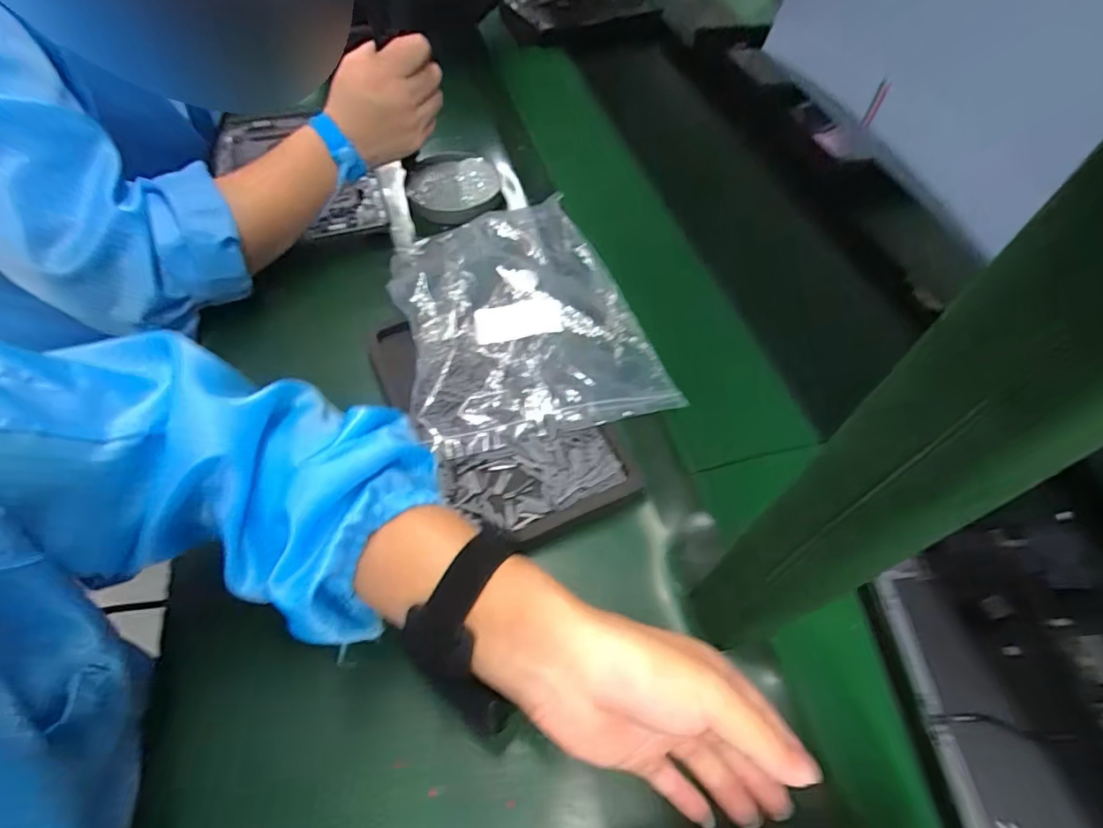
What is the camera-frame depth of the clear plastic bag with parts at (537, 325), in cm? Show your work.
Edges: (409, 416), (659, 358)
Real span across the line of sight ≈ 23.2 cm
Span in the image = √((659 − 409)² + (416 − 358)²) = 257 px
Focal length ≈ 540 px
Distance = focal length × real span / span in the image = 540 × 23.2 / 257 = 48.7 cm
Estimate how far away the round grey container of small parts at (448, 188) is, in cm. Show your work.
Edges: (408, 202), (500, 176)
Real span across the line of sight ≈ 10.8 cm
Span in the image = √((500 − 408)² + (202 − 176)²) = 96 px
Distance = focal length × real span / span in the image = 540 × 10.8 / 96 = 60.8 cm
